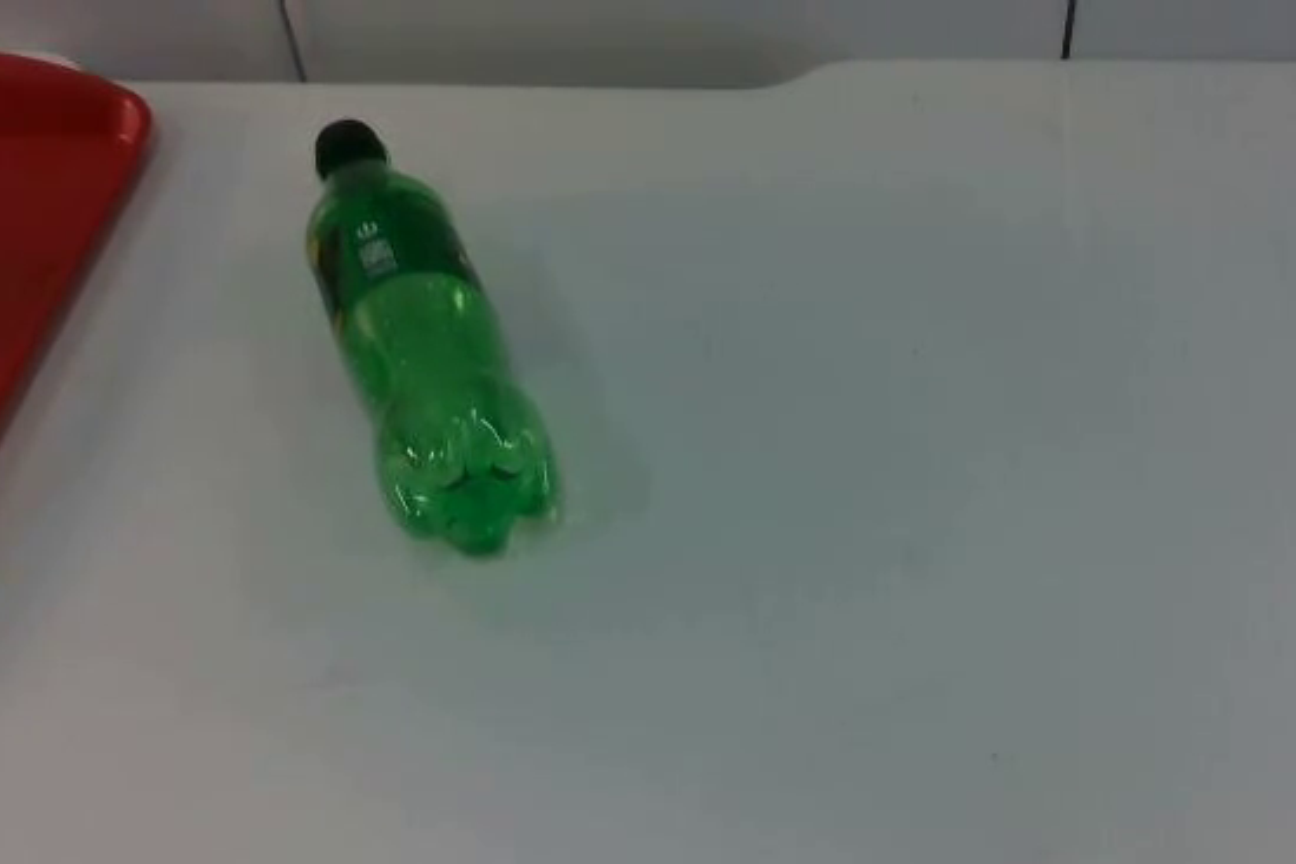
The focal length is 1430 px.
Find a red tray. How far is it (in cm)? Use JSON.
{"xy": [67, 135], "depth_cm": 70.4}
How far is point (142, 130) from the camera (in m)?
0.688
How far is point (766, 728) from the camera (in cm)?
47.5
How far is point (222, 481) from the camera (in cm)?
55.8
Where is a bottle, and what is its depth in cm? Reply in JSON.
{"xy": [465, 453], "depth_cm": 49.9}
